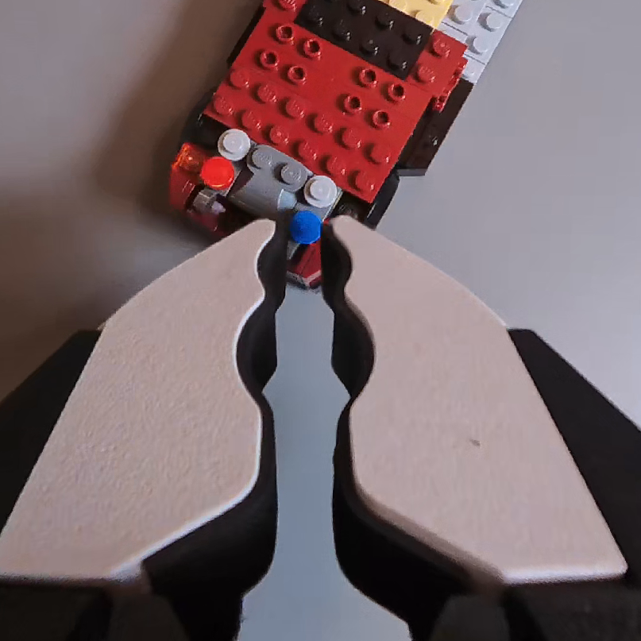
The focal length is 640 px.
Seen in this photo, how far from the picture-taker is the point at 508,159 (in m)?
0.18

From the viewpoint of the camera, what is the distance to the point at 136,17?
184 mm

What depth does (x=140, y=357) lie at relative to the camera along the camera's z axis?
0.09m

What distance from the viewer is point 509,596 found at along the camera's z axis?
6.5 cm

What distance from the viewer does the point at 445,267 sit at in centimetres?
18.1

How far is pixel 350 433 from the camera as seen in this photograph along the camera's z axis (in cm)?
8.0

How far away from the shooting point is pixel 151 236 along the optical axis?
0.595 ft
